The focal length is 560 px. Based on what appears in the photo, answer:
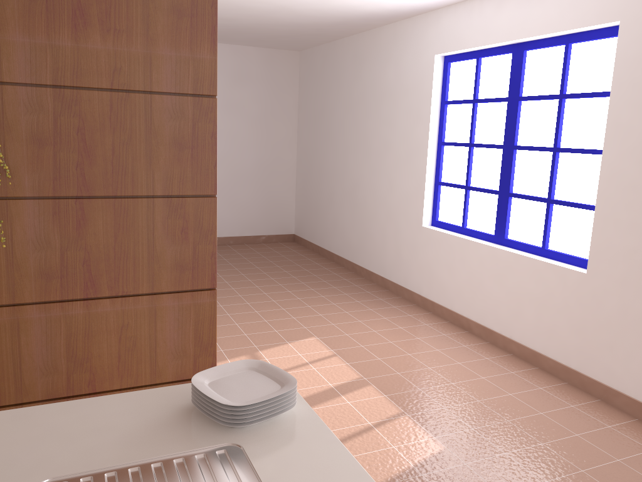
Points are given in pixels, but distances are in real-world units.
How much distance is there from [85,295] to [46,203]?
381mm

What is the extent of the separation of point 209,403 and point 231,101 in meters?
6.11

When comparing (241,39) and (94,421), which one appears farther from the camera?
(241,39)

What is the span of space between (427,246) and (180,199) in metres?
2.97

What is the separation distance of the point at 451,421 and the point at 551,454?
0.50 meters

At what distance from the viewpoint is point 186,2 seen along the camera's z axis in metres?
2.12

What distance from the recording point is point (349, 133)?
603 cm

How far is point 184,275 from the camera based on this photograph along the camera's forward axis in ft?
7.61

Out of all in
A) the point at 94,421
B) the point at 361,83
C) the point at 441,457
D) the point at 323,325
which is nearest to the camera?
the point at 94,421

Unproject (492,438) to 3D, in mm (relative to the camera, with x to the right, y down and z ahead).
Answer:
(863, 992, 2798)

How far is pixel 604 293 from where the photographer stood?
127 inches

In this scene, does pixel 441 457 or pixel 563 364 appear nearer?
pixel 441 457

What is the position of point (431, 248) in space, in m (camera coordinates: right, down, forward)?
(0.95, 0.07, 4.75)

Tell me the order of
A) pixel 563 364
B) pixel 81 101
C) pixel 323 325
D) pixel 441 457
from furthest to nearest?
1. pixel 323 325
2. pixel 563 364
3. pixel 441 457
4. pixel 81 101

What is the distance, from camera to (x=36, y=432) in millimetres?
1233

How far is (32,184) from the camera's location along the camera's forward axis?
6.64 feet

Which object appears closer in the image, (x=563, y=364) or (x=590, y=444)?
(x=590, y=444)

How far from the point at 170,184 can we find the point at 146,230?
21 centimetres

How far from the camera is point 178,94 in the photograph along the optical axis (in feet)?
7.19

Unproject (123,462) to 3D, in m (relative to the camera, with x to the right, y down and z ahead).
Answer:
(-0.40, 0.45, 1.14)

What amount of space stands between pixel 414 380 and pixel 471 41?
253 centimetres

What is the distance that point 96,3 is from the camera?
78.7 inches

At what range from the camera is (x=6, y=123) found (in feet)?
6.41
